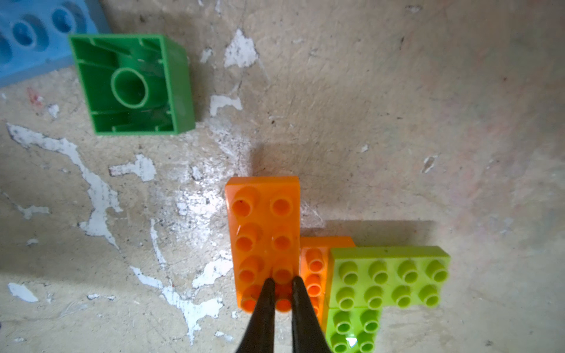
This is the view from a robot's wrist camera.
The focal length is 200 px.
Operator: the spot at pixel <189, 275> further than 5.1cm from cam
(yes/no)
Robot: yes
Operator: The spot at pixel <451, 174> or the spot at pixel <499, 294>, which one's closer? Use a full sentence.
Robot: Comparing how far the spot at pixel <499, 294> and the spot at pixel <451, 174> are from the camera, the nearer is the spot at pixel <451, 174>.
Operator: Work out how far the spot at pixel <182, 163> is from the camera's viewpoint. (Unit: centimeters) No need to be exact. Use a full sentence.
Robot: Looking through the camera, the spot at pixel <182, 163> is about 10cm away.
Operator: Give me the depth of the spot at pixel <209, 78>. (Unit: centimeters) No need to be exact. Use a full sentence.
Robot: The z-distance from the camera to the spot at pixel <209, 78> is 9cm.
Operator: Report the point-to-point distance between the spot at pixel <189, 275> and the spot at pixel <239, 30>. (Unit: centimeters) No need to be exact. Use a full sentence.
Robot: distance from the spot at pixel <189, 275> to the spot at pixel <239, 30> is roughly 13cm
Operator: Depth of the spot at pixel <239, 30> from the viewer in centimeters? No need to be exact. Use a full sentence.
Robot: Looking through the camera, the spot at pixel <239, 30> is about 9cm away.
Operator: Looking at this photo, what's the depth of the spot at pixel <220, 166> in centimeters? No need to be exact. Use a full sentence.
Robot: In this image, the depth of the spot at pixel <220, 166> is roughly 11cm.
